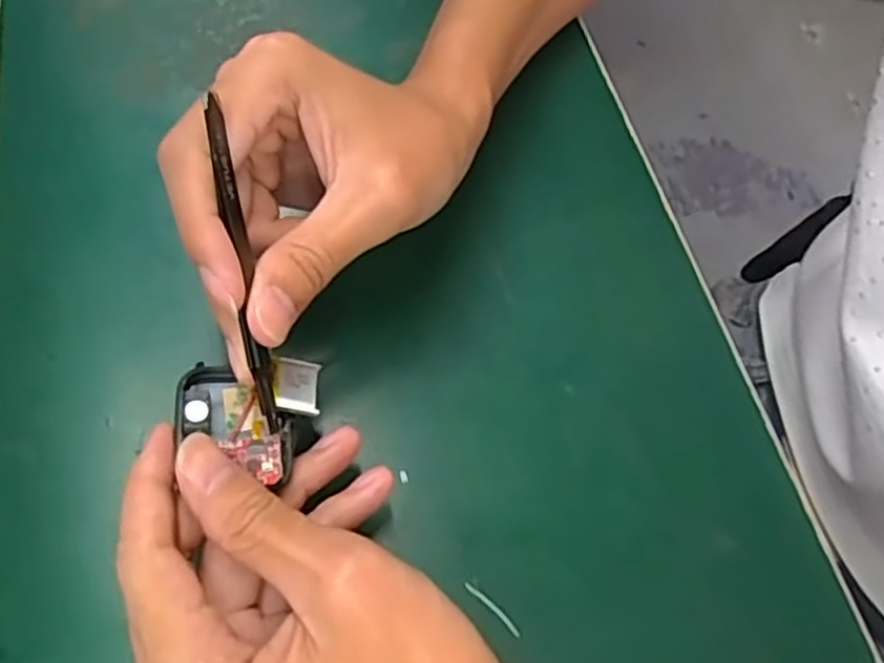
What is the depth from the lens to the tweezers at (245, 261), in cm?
23.2
